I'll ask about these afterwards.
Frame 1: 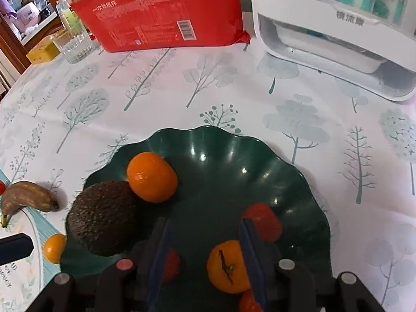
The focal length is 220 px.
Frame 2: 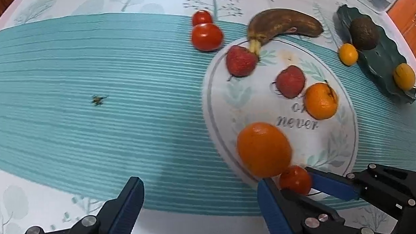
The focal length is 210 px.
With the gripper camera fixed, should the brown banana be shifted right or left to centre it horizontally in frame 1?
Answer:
right
